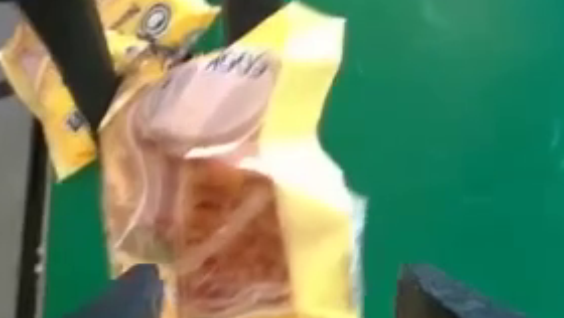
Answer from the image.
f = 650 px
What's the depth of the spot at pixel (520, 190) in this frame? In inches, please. It's 11.3 inches away.
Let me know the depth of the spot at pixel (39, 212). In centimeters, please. About 43.4 centimeters from the camera.
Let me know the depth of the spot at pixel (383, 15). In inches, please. Close to 13.9 inches.
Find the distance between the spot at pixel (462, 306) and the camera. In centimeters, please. 8.8 centimeters or so.
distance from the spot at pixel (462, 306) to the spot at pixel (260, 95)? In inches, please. Close to 2.2 inches.
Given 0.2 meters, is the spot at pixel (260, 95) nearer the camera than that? Yes
